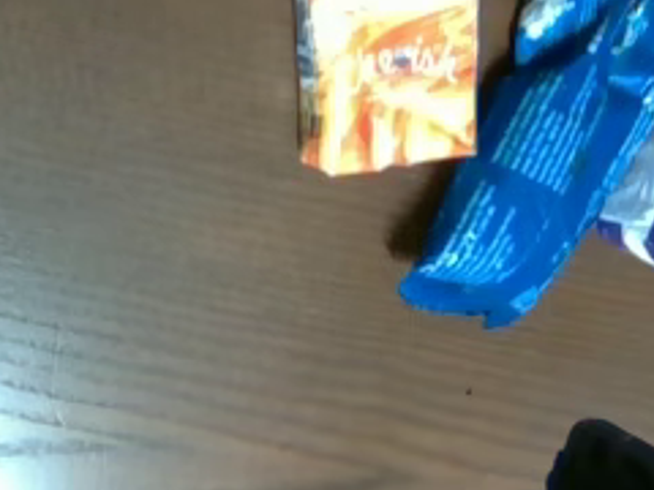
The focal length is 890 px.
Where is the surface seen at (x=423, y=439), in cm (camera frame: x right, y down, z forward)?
(3.4, 7.3, 36.1)

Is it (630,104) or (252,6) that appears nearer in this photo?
(252,6)

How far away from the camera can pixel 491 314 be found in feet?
1.090

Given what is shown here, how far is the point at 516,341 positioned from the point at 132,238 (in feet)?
0.514

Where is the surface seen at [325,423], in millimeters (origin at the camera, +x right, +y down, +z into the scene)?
(-3, 65, 342)

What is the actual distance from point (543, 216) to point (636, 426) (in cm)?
13.3

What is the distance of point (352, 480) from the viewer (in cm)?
35.5

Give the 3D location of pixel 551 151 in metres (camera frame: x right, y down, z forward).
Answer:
(0.069, -0.031, 0.304)

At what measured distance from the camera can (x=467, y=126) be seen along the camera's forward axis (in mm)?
292

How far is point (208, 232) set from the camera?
300 millimetres

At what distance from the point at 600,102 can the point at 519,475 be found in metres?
0.158

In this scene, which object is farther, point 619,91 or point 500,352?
point 500,352

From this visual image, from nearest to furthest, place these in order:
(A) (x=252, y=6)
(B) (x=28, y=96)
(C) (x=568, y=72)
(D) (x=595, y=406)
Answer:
(B) (x=28, y=96), (A) (x=252, y=6), (C) (x=568, y=72), (D) (x=595, y=406)

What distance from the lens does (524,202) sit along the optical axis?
0.306 metres

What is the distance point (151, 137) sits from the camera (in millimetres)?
281

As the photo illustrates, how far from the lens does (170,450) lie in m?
0.321

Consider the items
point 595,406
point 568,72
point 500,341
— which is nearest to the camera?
point 568,72

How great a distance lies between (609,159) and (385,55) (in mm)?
87

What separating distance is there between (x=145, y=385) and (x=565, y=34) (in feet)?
0.602

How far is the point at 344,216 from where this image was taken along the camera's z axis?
0.318 m

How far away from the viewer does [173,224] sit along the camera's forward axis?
0.294 m

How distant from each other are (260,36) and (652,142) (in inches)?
5.18

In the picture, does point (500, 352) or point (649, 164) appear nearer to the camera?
point (649, 164)
